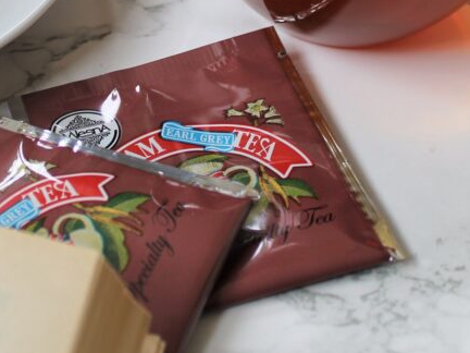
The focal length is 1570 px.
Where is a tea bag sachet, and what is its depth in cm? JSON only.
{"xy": [240, 148], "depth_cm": 36.0}
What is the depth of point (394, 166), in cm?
36.2
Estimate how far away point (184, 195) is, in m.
0.34
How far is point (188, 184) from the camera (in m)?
0.34
